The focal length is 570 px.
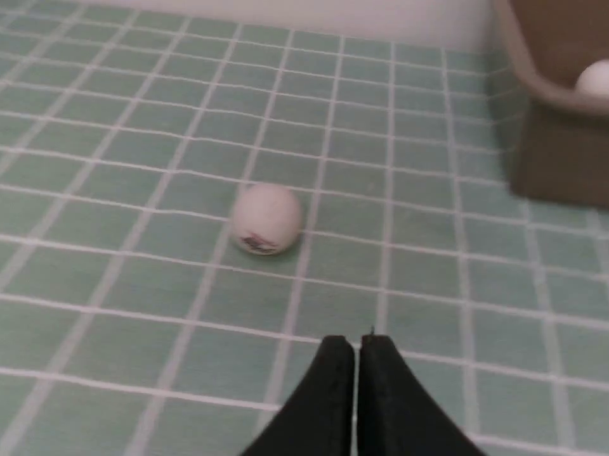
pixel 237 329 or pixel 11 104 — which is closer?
pixel 237 329

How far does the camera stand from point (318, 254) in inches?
13.14

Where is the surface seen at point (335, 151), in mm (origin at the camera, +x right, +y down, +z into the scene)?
(22, -56, 414)

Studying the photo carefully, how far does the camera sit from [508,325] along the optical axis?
30.3 cm

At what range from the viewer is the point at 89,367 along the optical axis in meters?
0.269

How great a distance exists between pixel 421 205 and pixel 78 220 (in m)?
0.210

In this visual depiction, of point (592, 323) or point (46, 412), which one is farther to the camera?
point (592, 323)

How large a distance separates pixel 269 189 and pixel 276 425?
0.796 ft

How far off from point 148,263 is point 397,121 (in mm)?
228

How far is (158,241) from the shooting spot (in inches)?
13.17

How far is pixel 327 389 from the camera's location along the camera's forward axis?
0.090 metres

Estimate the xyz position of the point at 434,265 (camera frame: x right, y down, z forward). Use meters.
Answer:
(0.076, 0.022, 0.332)

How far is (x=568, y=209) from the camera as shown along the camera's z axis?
0.379 m

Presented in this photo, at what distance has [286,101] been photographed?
1.517 feet

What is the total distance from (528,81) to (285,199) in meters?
0.167

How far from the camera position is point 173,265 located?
321 millimetres

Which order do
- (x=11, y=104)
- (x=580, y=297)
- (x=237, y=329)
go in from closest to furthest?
(x=237, y=329)
(x=580, y=297)
(x=11, y=104)

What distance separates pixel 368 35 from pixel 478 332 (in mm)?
374

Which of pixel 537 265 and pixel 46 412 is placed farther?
pixel 537 265

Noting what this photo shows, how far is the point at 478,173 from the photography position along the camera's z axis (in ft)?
1.319

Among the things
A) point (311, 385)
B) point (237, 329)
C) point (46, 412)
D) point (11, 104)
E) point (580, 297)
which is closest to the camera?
point (311, 385)

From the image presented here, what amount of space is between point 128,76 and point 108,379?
11.53 inches

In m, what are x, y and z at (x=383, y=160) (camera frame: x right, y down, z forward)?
(0.057, -0.049, 0.408)
